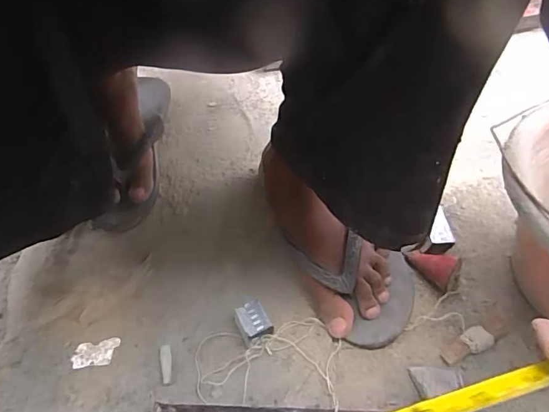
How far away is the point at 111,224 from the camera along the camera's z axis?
1.726 ft

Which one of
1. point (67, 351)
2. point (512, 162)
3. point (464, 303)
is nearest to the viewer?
point (512, 162)

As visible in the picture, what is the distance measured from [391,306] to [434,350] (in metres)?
0.057

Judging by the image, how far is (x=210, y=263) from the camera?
51.6 cm

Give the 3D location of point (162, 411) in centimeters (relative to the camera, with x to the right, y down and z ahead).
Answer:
(-9.6, 17.5, 39.5)

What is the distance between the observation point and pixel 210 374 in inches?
17.52

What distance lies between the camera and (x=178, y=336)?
467 millimetres

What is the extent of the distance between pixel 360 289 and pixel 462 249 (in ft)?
0.517

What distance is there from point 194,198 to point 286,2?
267 mm

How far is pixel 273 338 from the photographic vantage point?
18.08 inches

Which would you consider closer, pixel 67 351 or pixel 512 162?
pixel 512 162

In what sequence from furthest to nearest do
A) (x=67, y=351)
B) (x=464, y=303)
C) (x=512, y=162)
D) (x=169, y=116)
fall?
(x=169, y=116) > (x=464, y=303) > (x=67, y=351) > (x=512, y=162)

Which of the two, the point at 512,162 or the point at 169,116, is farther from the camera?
the point at 169,116

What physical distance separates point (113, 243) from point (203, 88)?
30.1 cm

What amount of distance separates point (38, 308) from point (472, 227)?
0.496 m

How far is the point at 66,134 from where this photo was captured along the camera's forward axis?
1.497 ft

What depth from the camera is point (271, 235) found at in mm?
527

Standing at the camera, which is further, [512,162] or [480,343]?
[480,343]

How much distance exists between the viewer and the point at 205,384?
0.440 m

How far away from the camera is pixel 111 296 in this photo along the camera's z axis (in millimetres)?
477

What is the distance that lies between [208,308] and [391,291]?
191 millimetres

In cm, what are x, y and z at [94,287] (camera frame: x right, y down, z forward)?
(-19.4, 8.7, 48.3)

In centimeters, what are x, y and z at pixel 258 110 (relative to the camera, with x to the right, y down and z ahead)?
(-2.4, -14.2, 66.7)
